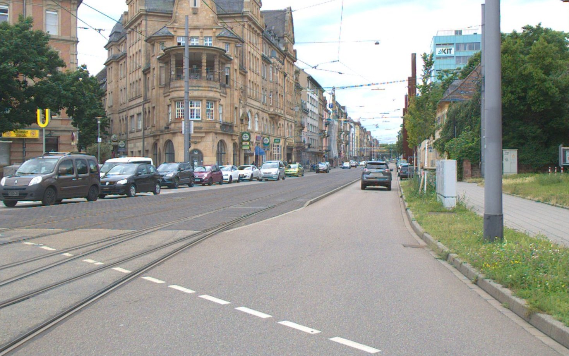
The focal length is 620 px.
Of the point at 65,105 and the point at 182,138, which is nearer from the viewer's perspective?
the point at 65,105

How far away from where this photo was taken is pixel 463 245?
427 inches

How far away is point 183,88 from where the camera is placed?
61002 mm

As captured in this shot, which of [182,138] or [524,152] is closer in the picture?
[524,152]

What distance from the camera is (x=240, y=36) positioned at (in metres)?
77.1

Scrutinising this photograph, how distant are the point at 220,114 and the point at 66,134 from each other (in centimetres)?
1723

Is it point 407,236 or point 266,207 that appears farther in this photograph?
point 266,207

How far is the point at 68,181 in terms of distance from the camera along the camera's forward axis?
22288 millimetres

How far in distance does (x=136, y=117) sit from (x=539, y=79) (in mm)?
50459

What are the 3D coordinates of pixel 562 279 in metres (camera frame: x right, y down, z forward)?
(3.06, 1.06, 6.96)

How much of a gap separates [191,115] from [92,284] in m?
54.6

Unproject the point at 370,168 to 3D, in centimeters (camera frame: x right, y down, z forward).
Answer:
(507, -56, 3709)

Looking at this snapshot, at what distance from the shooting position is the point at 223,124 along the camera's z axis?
64.9 metres

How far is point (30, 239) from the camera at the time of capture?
12.2 meters

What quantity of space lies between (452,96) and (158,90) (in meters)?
31.2

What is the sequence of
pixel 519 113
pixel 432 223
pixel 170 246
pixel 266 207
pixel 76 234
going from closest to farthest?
pixel 170 246 < pixel 76 234 < pixel 432 223 < pixel 266 207 < pixel 519 113

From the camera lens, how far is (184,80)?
61.0 meters

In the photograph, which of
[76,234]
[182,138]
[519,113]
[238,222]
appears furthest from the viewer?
[182,138]

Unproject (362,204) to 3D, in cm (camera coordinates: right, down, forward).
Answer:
(296, 96, 2378)

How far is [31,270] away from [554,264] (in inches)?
271

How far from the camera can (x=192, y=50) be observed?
60825 millimetres

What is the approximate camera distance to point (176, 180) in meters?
39.0

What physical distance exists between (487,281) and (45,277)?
5.74 metres
